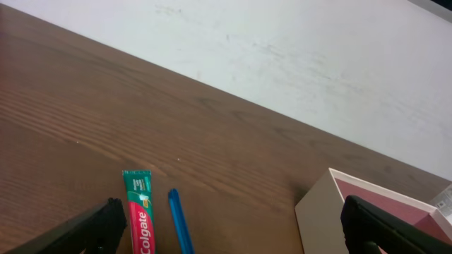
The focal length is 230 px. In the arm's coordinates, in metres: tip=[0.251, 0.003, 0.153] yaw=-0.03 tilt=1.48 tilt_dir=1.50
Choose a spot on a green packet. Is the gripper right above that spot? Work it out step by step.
Green packet: at (137, 177)
Where the gripper would land: below the picture
Gap right in the picture: about -0.055 m
Gap up in the picture: about 0.145 m
Picture right, in the arm's axes = (cos(yaw), sin(yaw)) = (cos(-0.03), sin(-0.03)) = (1.000, -0.030)
Picture up, in the arm's axes = (-sin(yaw), cos(yaw)) = (0.030, 1.000)
Move = gap right * picture right + gap up * picture up = -0.055 * (1.000, -0.030) + 0.145 * (0.030, 1.000) = (-0.051, 0.147) m
Goal = tip + move = (0.251, 0.003) + (-0.051, 0.147) = (0.200, 0.150) m
Length of the move = sqrt((-0.051)^2 + 0.147^2) = 0.156 m
Lined up (within 0.02 m)? 0.156 >= 0.02, so no
